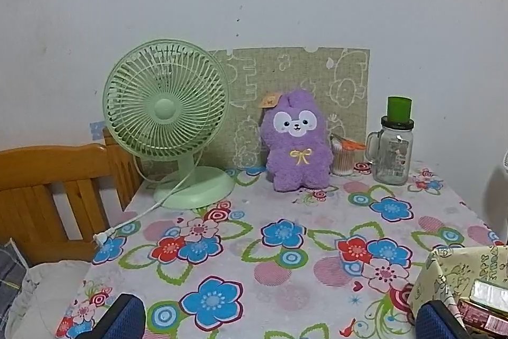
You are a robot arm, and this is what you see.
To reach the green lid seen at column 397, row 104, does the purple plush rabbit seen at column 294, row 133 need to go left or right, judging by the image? right
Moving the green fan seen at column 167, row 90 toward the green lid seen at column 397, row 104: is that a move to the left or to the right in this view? right
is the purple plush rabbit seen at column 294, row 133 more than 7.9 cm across yes
